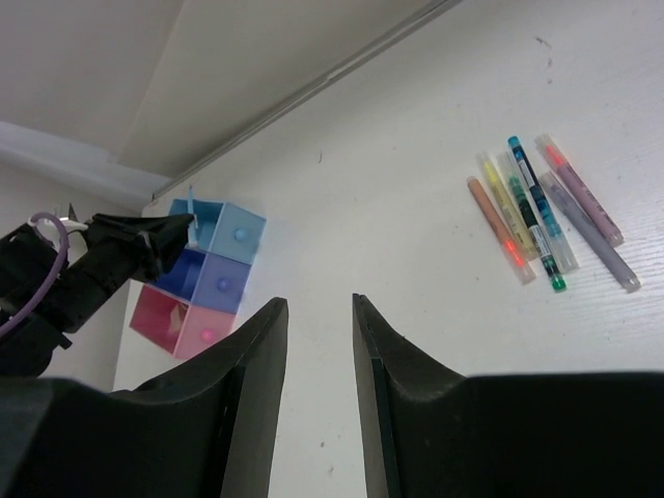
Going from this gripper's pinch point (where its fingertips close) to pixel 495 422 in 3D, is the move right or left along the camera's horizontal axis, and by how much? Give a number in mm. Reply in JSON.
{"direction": "right", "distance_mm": 17}

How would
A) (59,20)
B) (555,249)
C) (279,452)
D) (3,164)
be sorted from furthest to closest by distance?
(3,164) > (59,20) > (279,452) > (555,249)

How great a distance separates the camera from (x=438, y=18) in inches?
20.30

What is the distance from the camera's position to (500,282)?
0.37 metres

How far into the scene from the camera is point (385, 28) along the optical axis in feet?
1.90

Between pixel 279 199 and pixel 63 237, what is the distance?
0.923ft

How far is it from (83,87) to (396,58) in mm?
529

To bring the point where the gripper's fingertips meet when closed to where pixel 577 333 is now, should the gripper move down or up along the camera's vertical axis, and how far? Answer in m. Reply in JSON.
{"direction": "down", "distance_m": 0.045}

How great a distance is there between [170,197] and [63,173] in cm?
23.4

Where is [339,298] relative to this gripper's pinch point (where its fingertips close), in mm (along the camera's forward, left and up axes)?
(335, -12, -35)

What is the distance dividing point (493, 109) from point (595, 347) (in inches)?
9.91

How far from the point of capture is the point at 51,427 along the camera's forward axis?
1.26 inches

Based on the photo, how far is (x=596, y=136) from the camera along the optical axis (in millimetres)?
351

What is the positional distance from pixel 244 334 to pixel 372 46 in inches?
23.00

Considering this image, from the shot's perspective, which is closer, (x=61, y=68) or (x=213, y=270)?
(x=213, y=270)

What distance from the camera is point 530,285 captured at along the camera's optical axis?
0.35 meters

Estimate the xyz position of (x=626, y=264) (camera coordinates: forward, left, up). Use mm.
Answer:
(307, -222, -9)

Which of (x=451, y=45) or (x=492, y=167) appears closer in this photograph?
(x=492, y=167)

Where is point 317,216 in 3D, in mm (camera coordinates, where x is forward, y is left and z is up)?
(550, 21, 48)

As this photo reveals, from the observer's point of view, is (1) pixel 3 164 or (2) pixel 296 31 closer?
(2) pixel 296 31

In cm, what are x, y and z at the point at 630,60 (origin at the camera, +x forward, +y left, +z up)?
(35.2, -25.7, 16.6)

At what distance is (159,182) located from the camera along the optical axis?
961 millimetres

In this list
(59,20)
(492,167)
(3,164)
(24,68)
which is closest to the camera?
(492,167)

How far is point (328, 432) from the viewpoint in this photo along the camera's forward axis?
0.44 meters

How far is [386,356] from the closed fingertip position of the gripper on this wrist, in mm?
63

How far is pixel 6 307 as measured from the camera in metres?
0.38

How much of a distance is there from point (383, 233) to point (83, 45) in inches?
20.96
